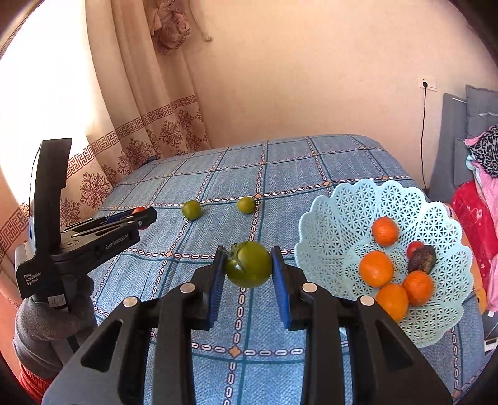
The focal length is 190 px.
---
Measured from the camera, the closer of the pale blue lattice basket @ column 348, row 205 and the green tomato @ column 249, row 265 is the green tomato.
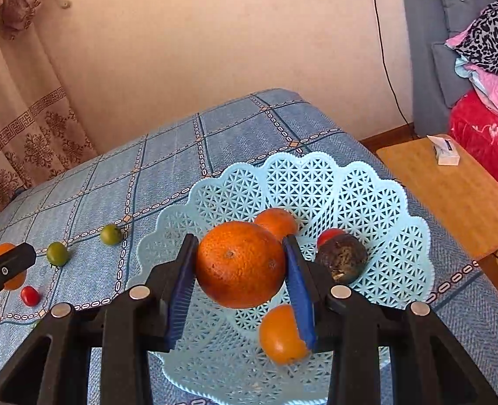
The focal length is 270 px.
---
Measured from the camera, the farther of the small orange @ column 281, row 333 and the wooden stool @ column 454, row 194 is the wooden stool.
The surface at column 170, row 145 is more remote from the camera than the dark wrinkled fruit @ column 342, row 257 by 30.3 centimeters.
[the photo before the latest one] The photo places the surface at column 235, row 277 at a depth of 10.6 centimeters.
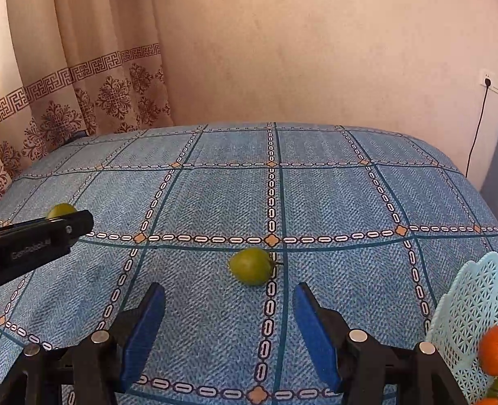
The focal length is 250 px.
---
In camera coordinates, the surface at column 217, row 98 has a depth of 101.5 centimeters.
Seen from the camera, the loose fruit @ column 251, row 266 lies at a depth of 17.5 centimeters.
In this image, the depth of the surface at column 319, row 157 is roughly 33.2 centimeters.
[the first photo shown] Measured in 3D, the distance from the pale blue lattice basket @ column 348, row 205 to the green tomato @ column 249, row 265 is 18.6 centimeters.
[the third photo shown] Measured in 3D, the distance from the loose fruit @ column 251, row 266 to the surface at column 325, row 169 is 18.6 centimeters.
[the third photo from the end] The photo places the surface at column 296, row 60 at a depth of 82.8 centimeters.
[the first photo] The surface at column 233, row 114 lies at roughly 111.5 centimeters from the camera.
